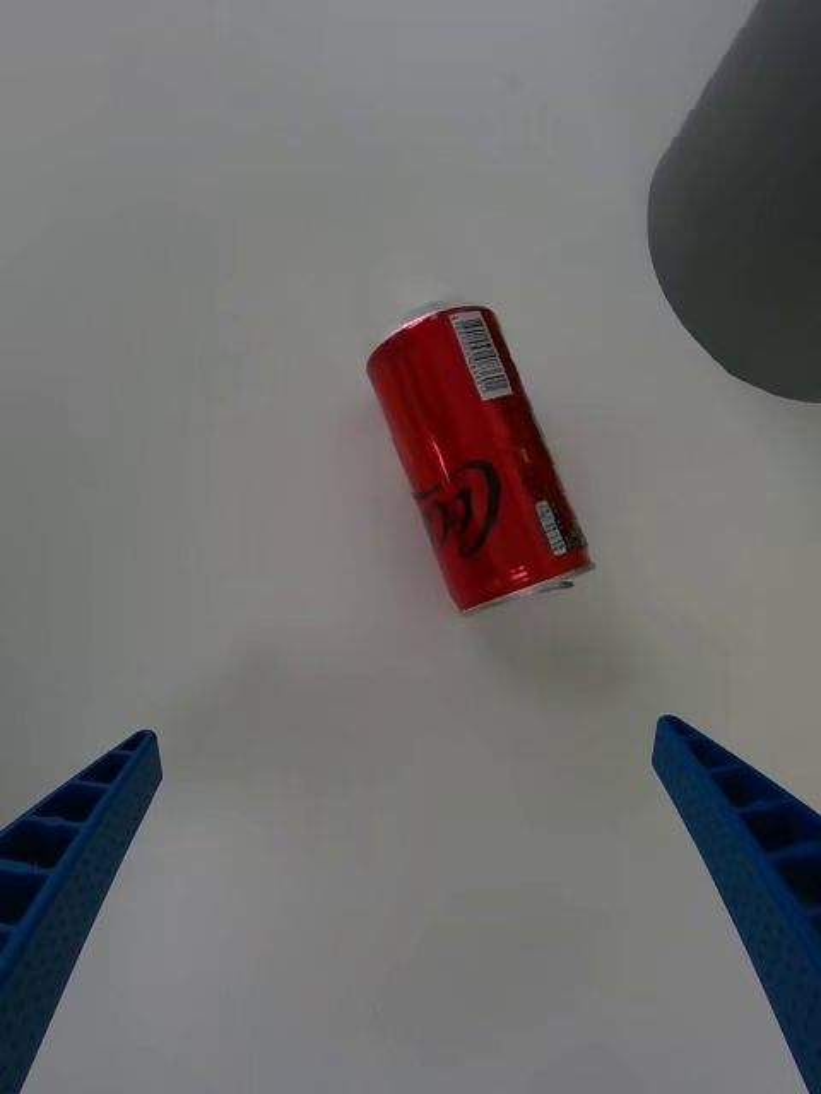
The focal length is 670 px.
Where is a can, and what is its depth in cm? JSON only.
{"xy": [479, 457], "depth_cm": 22.3}
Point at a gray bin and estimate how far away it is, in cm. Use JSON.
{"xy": [753, 238], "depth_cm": 25.1}
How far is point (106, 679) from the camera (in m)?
0.237
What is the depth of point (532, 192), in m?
0.305
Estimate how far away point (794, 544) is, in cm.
29.7
